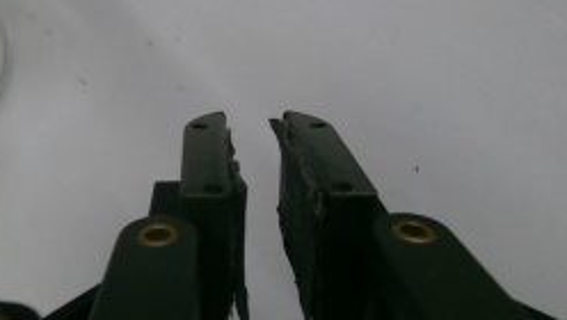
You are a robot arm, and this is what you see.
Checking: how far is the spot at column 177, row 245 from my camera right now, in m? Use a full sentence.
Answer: Looking through the camera, the spot at column 177, row 245 is about 0.066 m away.
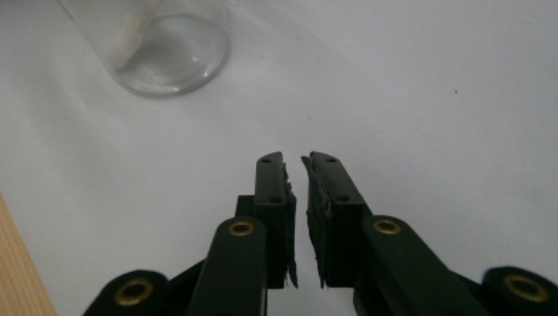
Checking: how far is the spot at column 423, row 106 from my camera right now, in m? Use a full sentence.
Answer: Looking through the camera, the spot at column 423, row 106 is about 0.175 m away.
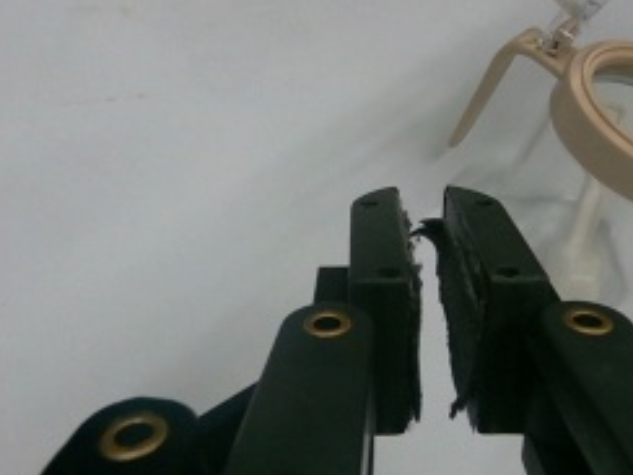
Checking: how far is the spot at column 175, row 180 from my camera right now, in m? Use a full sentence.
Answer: Looking through the camera, the spot at column 175, row 180 is about 0.260 m away.
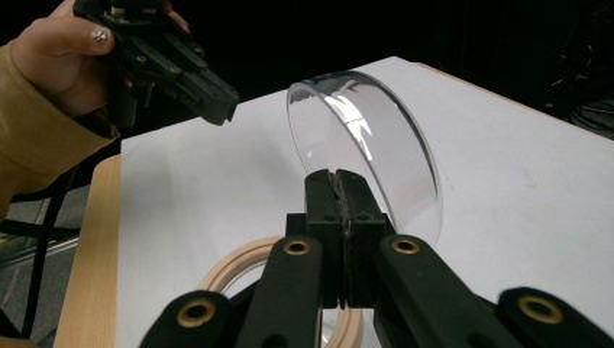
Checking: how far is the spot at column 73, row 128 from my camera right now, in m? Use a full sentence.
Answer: Looking through the camera, the spot at column 73, row 128 is about 0.292 m away.
